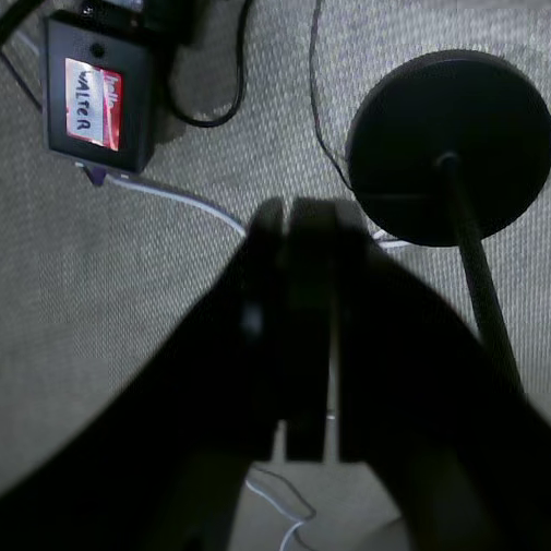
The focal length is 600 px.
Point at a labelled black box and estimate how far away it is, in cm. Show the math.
Pixel: (99, 106)
Endpoints: (99, 27), (99, 165)
Apparent span = 165 − 27 = 138 px
Actual span ≈ 12.2 cm
Depth = focal length × actual span / apparent span = 600 × 12.2 / 138 = 53.0 cm
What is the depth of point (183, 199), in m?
0.674
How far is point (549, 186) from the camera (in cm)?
63.7
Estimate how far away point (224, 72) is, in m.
0.572
